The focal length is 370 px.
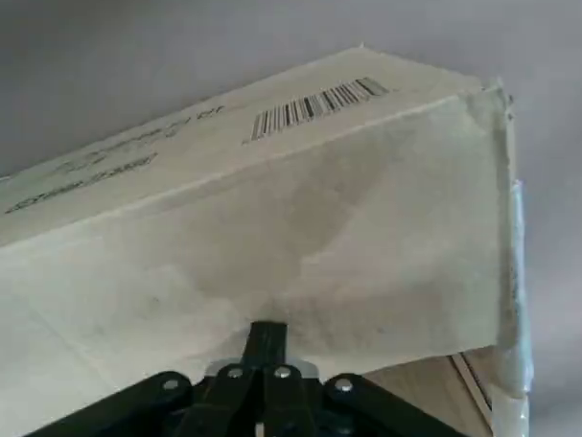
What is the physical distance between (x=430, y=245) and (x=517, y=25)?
9.67 inches

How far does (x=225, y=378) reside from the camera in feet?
0.345

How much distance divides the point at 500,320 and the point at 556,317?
34.8cm

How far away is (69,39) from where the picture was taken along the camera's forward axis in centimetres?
27.4

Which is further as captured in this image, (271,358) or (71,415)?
(271,358)

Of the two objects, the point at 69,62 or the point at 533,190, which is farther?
the point at 533,190

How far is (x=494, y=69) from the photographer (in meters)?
0.295

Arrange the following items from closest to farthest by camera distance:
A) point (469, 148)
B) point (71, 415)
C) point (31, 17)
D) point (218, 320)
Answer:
point (71, 415)
point (469, 148)
point (218, 320)
point (31, 17)

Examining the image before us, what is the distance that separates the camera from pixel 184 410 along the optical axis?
0.100 m

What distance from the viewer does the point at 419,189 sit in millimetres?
126

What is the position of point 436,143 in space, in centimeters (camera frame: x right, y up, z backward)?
(4.7, 2.4, -11.9)

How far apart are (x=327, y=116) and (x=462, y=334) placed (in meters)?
0.106

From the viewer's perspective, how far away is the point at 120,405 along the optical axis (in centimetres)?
9.3

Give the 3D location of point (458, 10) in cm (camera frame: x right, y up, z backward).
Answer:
(12.4, 15.4, -27.5)

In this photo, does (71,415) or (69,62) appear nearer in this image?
(71,415)

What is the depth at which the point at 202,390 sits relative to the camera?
0.347 ft

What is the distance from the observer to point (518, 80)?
0.299 m

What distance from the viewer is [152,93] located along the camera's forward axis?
0.960ft

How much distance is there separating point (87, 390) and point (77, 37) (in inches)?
9.70

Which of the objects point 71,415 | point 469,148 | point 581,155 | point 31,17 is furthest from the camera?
point 581,155

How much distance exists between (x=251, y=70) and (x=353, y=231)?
20.3 centimetres

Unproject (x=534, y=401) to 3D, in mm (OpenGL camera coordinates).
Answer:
(315, -237, -475)

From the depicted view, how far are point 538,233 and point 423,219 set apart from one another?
0.306 m
